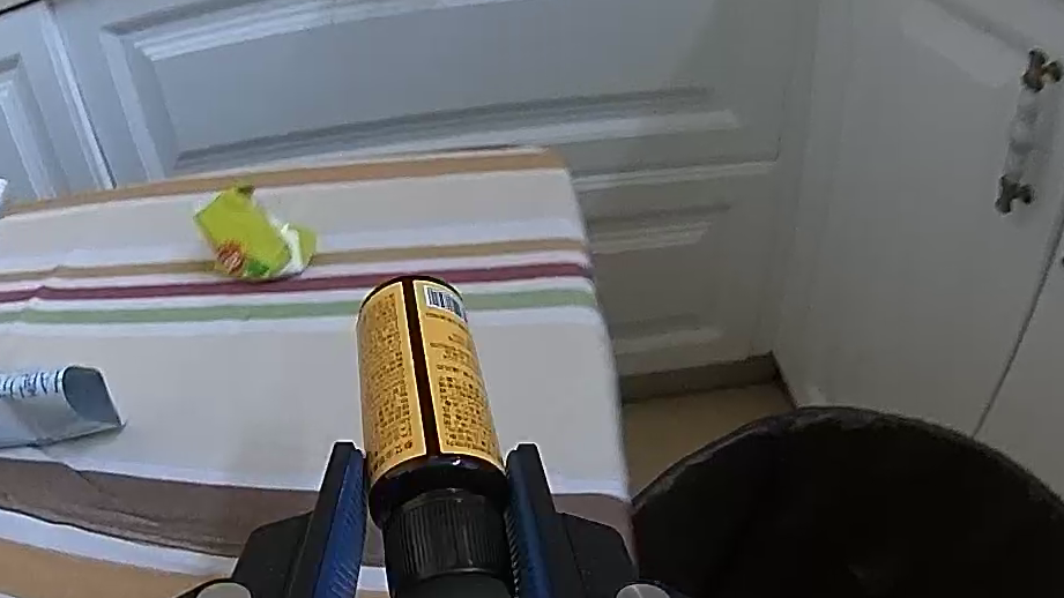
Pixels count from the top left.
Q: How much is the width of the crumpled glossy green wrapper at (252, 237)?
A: Approx. 4 cm.
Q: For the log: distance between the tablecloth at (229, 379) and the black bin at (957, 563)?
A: Approx. 37 cm.
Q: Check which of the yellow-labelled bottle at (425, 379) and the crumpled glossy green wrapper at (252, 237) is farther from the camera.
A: The crumpled glossy green wrapper.
